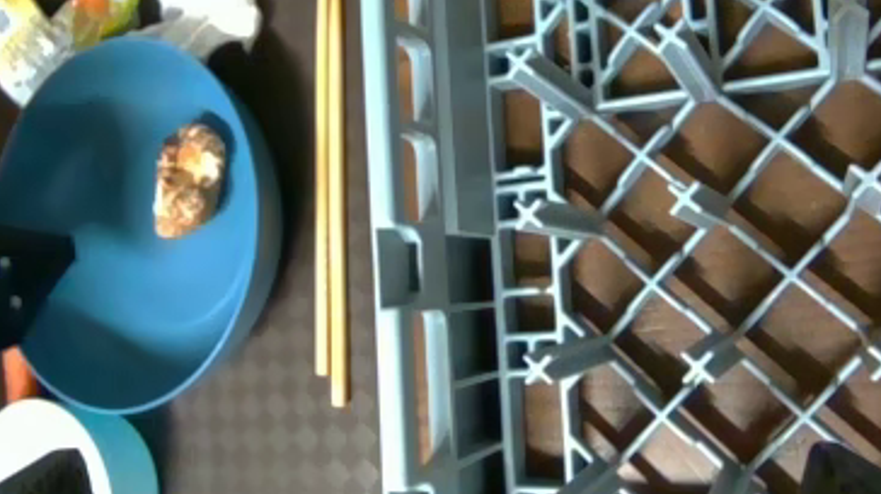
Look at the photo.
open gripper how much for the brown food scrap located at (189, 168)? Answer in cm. 4
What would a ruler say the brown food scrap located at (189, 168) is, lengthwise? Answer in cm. 6
